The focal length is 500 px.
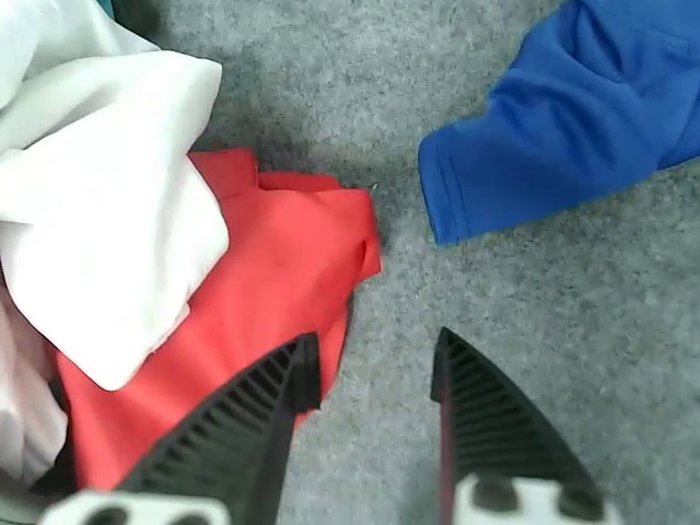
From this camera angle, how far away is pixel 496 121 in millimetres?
208

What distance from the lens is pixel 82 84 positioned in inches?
7.11

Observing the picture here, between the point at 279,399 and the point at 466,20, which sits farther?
the point at 466,20

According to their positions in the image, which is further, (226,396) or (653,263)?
(653,263)

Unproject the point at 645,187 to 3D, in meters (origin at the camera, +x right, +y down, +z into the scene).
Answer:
(0.134, -0.031, 0.218)

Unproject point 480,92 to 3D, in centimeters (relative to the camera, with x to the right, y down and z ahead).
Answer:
(6.0, -7.1, 21.3)

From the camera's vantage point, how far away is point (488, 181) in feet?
0.707

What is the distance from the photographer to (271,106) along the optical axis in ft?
0.715

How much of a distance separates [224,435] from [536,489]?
54 millimetres

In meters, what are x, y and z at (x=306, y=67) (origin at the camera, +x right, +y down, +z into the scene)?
(-0.014, -0.082, 0.214)

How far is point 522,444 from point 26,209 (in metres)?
0.171

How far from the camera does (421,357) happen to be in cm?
23.3

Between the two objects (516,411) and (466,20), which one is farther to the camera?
(466,20)

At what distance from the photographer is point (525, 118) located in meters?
0.207

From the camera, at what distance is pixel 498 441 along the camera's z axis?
3.49 inches

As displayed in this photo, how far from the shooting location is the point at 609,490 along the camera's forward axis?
24.9 cm

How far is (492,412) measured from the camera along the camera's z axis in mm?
97

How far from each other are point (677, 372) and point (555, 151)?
0.124 m

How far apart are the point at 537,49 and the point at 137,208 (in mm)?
167

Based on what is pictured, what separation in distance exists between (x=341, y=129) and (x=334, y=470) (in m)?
0.164

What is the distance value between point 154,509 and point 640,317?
9.04 inches
